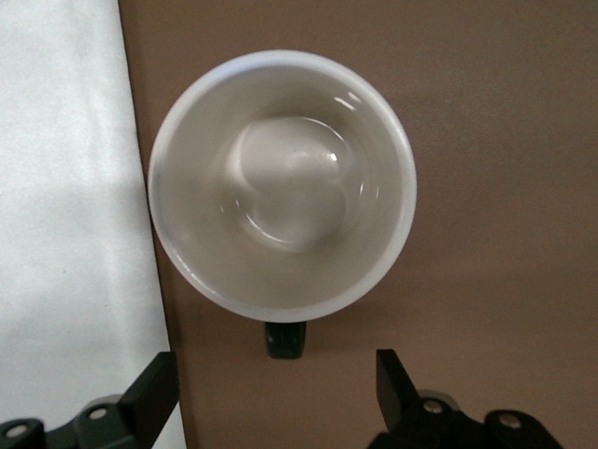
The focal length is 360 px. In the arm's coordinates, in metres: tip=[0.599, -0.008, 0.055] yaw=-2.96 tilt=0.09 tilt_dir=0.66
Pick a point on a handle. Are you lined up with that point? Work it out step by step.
Handle: at (285, 337)
Where the gripper would land: (280, 348)
Gap right in the picture ≈ 0.002 m
Gap up in the picture ≈ 0.006 m
Picture right, in the arm's axes = (cos(yaw), sin(yaw)) = (cos(-2.96), sin(-2.96)) = (-0.984, -0.181)
Picture up, in the arm's axes = (-sin(yaw), cos(yaw)) = (0.181, -0.984)
Move = gap right × picture right + gap up × picture up = 0.002 × (-0.984, -0.181) + 0.006 × (0.181, -0.984) = (-0.001, -0.006) m
New position = tip + move = (0.599, -0.008) + (-0.001, -0.006) = (0.598, -0.014) m
Length of the move = √((-0.001)² + (-0.006)²) = 0.006 m
Lined up (within 0.02 m)? 0.006 < 0.02, so yes
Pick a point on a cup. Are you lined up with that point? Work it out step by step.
Cup: at (283, 187)
Where the gripper would land: (280, 348)
Gap right in the picture ≈ -0.003 m
Gap up in the picture ≈ 0.074 m
Picture right, in the arm's axes = (cos(yaw), sin(yaw)) = (cos(-2.96), sin(-2.96)) = (-0.984, -0.181)
Picture up, in the arm's axes = (-sin(yaw), cos(yaw)) = (0.181, -0.984)
Move = gap right × picture right + gap up × picture up = -0.003 × (-0.984, -0.181) + 0.074 × (0.181, -0.984) = (0.016, -0.072) m
New position = tip + move = (0.599, -0.008) + (0.016, -0.072) = (0.615, -0.080) m
Length of the move = √(0.016² + (-0.072)²) = 0.074 m
Lined up (within 0.02 m)? 0.074 ≥ 0.02, so no
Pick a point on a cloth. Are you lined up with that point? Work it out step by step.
Cloth: at (84, 326)
Where the gripper would land: (280, 348)
Gap right in the picture ≈ -0.137 m
Gap up in the picture ≈ -0.016 m, ignoring height (the point only appears above the landing spot because of the viewpoint)
Picture right, in the arm's axes = (cos(yaw), sin(yaw)) = (cos(-2.96), sin(-2.96)) = (-0.984, -0.181)
Picture up, in the arm's axes = (-sin(yaw), cos(yaw)) = (0.181, -0.984)
Move = gap right × picture right + gap up × picture up = -0.137 × (-0.984, -0.181) + (-0.016) × (0.181, -0.984) = (0.132, 0.041) m
New position = tip + move = (0.599, -0.008) + (0.132, 0.041) = (0.731, 0.033) m
Length of the move = √(0.132² + 0.041²) = 0.138 m
Lined up (within 0.02 m)? 0.138 ≥ 0.02, so no
